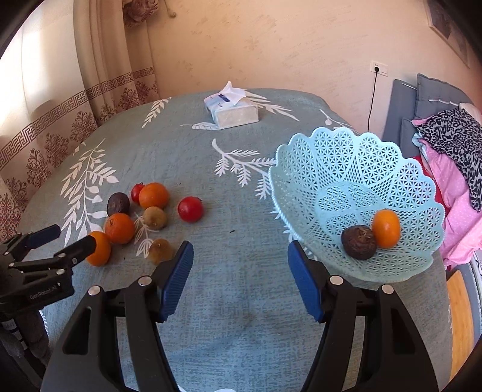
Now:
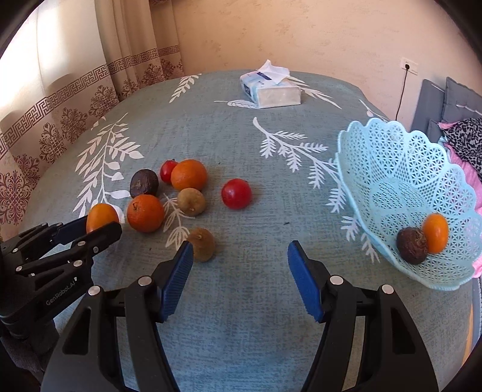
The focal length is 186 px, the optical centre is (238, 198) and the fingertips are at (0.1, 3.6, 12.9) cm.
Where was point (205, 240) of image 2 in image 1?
[163, 247]
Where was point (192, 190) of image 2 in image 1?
[154, 208]
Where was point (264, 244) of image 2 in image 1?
[213, 249]
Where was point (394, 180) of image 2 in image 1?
[344, 183]
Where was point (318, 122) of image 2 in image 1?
[272, 137]
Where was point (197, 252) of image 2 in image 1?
[157, 257]
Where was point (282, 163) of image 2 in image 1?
[233, 179]
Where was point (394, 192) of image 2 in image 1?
[342, 194]
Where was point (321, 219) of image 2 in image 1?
[265, 225]
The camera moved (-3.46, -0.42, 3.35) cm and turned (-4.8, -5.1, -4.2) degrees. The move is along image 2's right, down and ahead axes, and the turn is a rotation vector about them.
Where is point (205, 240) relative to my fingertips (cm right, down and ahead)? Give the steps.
In image 1: (163, 247)
Lens distortion: too large to triangulate
Depth ~ 14.1 cm
Right of the camera ~ -2.6 cm
Down from the camera ~ 3.3 cm
From the fingertips = (right, down, depth) - fingertips = (-2.6, 3.3, 14.1) - (0.1, 3.6, 12.9) = (-2.7, -0.3, 1.2) cm
Would closing now pinch that exact spot? maybe
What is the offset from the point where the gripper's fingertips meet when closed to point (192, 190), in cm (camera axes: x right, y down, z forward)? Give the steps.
In image 1: (154, 208)
Lens distortion: too large to triangulate
Depth ~ 17.2 cm
Right of the camera ~ -4.4 cm
Down from the camera ~ -0.8 cm
From the fingertips = (right, down, depth) - fingertips = (-4.4, -0.8, 17.2) - (0.1, 3.6, 12.9) = (-4.5, -4.4, 4.3) cm
Would closing now pinch that exact spot? no
